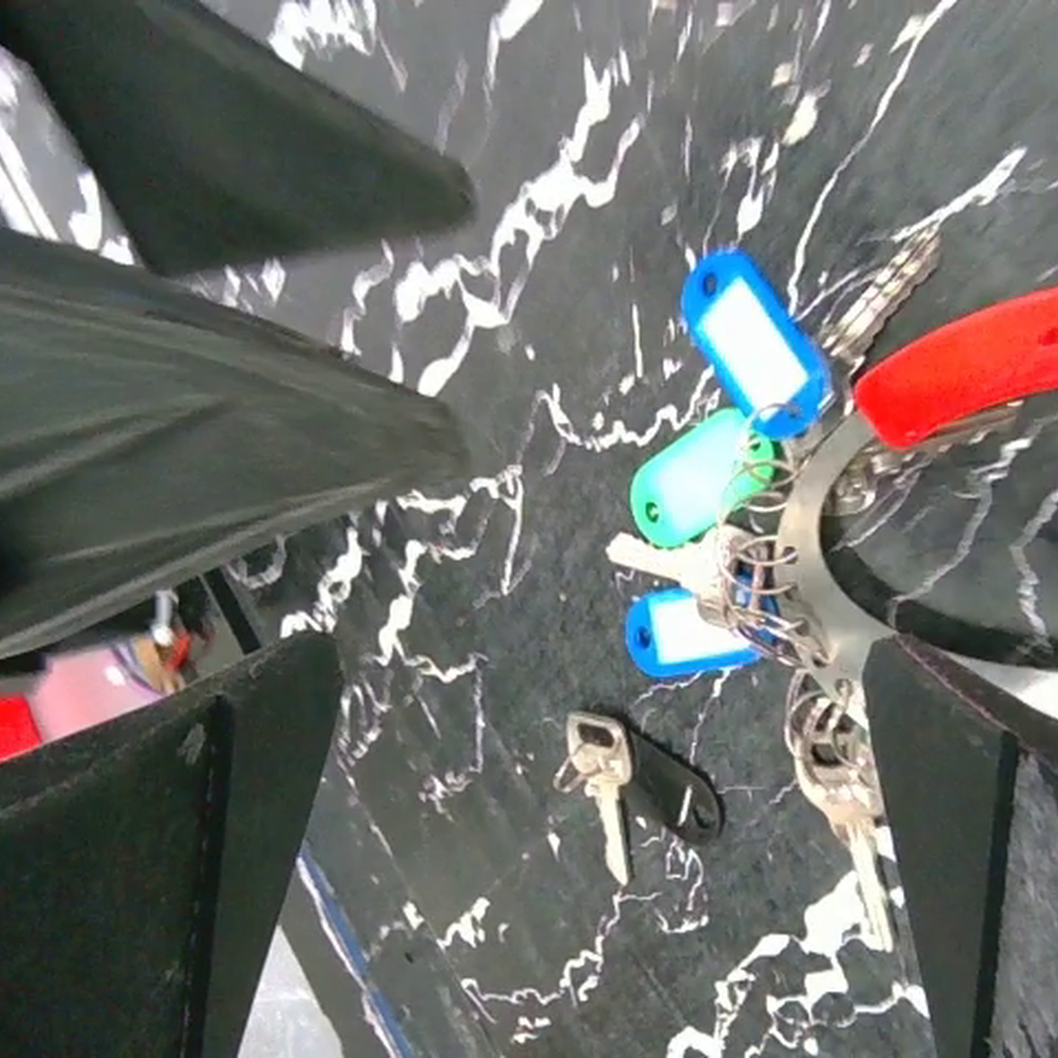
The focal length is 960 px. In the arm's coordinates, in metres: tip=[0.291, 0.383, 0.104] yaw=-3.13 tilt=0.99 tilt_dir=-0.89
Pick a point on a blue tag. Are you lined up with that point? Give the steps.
Blue tag: pixel (759, 351)
Where the gripper would land if lowered vertically: (864, 574)
Gap right in the picture ≈ -0.023 m
Gap up in the picture ≈ 0.048 m
Picture right, in the arm's axes = (cos(yaw), sin(yaw)) = (cos(-3.13), sin(-3.13)) = (-1.000, -0.012)
Picture up, in the arm's axes = (-sin(yaw), cos(yaw)) = (0.012, -1.000)
Move = gap right * picture right + gap up * picture up = -0.023 * (-1.000, -0.012) + 0.048 * (0.012, -1.000) = (0.024, -0.048) m
New position = tip + move = (0.291, 0.383) + (0.024, -0.048) = (0.315, 0.335) m
Length of the move = sqrt(0.024^2 + (-0.048)^2) = 0.054 m
Lined up (within 0.02 m)? 0.054 >= 0.02, so no
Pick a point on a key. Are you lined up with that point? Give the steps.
Key: pixel (596, 732)
Where the gripper would land if lowered vertically: (864, 574)
Gap right in the picture ≈ -0.085 m
Gap up in the picture ≈ -0.057 m
Picture right, in the arm's axes = (cos(yaw), sin(yaw)) = (cos(-3.13), sin(-3.13)) = (-1.000, -0.012)
Picture up, in the arm's axes = (-sin(yaw), cos(yaw)) = (0.012, -1.000)
Move = gap right * picture right + gap up * picture up = -0.085 * (-1.000, -0.012) + (-0.057) * (0.012, -1.000) = (0.084, 0.058) m
New position = tip + move = (0.291, 0.383) + (0.084, 0.058) = (0.375, 0.441) m
Length of the move = sqrt(0.084^2 + 0.058^2) = 0.102 m
Lined up (within 0.02 m)? 0.102 >= 0.02, so no
